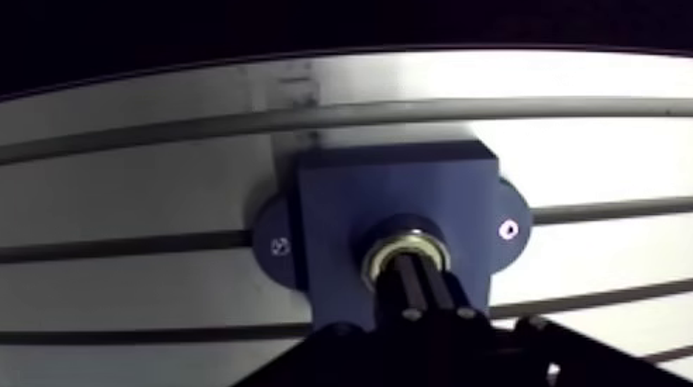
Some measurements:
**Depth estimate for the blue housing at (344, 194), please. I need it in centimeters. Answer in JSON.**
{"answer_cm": 20.0}

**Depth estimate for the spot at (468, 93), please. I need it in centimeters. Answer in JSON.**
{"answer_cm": 21.0}

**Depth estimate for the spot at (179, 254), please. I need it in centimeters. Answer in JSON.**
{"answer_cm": 22.9}

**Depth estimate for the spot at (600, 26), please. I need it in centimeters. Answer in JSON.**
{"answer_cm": 20.5}

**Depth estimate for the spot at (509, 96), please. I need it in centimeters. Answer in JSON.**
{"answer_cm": 21.2}

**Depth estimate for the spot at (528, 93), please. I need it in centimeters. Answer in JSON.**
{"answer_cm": 21.1}

